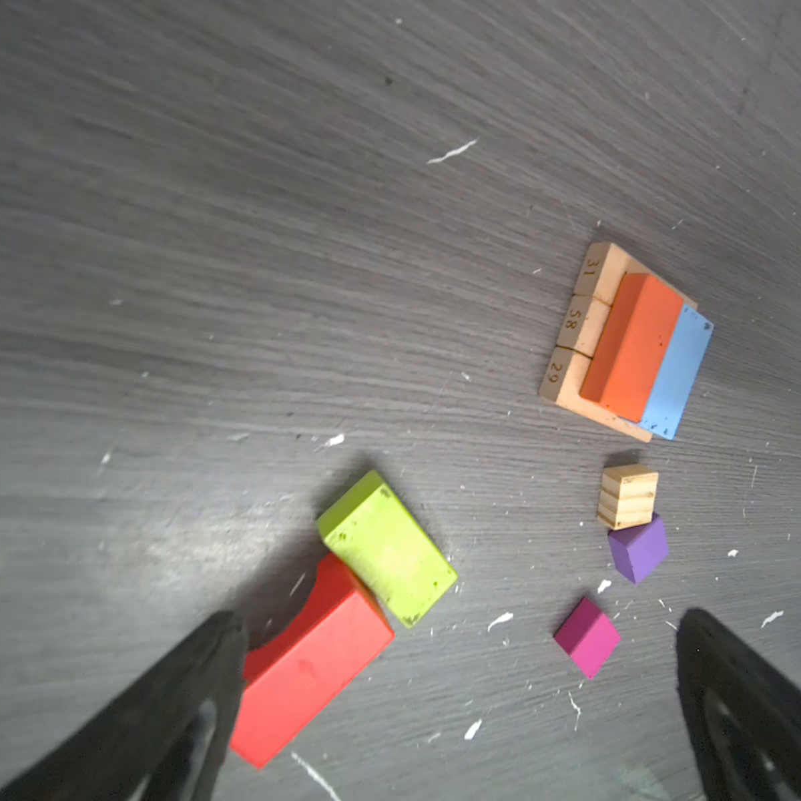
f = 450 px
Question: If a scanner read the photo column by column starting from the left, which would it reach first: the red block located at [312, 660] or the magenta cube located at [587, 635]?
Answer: the red block

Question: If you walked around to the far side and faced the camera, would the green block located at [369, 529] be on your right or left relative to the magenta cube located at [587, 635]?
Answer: right

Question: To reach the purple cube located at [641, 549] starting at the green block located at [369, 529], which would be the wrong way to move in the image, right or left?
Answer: left

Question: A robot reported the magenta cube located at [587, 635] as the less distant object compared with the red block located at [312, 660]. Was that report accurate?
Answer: no

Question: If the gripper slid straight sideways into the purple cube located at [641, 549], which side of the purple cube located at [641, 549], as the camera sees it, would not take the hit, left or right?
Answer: right

